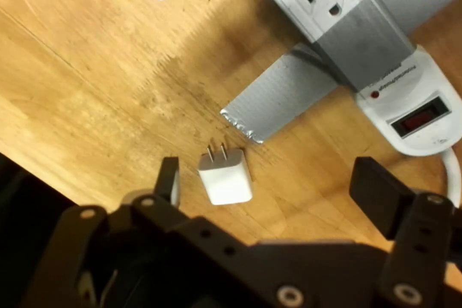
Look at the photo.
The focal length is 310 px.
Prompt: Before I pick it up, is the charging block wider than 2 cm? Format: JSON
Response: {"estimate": true}

